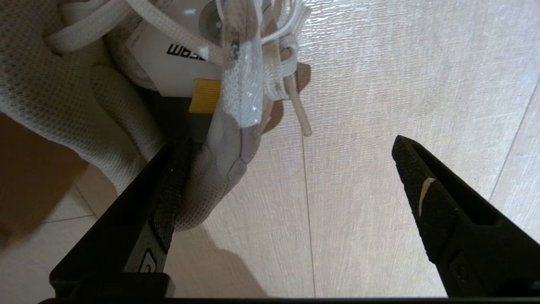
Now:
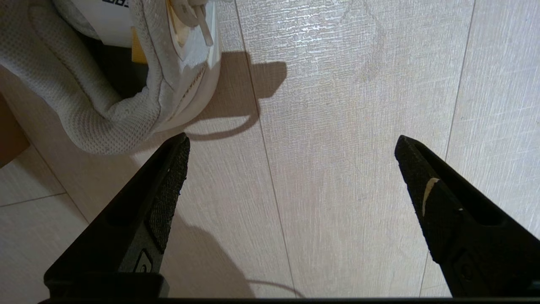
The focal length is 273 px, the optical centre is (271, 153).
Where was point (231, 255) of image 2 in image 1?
[257, 276]
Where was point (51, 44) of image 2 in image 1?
[110, 108]
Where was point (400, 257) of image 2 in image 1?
[428, 283]
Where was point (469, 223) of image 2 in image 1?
on the gripper
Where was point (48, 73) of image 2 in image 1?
[108, 145]
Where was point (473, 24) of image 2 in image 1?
out of view
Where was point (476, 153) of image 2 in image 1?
[526, 188]
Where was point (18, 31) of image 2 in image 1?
[82, 107]
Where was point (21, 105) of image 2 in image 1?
hidden
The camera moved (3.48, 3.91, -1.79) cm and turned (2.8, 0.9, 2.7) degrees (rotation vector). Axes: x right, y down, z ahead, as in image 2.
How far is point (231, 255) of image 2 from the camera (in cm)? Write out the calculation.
Match in image 1: (257, 276)
Lens distortion: small
Without the rotation = (257, 276) rotated by (-2.8, -0.9, -2.7) degrees = (259, 293)
Parallax in y = 293 - 255 = 38 px
Pixels from centre = 293 - 153 = 140 px
Depth = (focal length · move down - pixels from centre · move ahead) / parallax = (273 · 3.91 - 140 · (-1.79)) / 38 = (1067.43 - (-250.6)) / 38 = 1318.03 / 38 = 34.7 cm
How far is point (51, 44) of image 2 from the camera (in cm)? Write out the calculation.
Match in image 1: (110, 108)
Lens distortion: small
Without the rotation = (110, 108) rotated by (-2.8, -0.9, -2.7) degrees = (104, 129)
Parallax in y = 129 - 44 = 85 px
Pixels from centre = 129 - 153 = -24 px
Depth = (focal length · move down - pixels from centre · move ahead) / parallax = (273 · 3.91 - (-24) · (-1.79)) / 85 = (1067.43 - 42.96) / 85 = 1024.47 / 85 = 12.1 cm
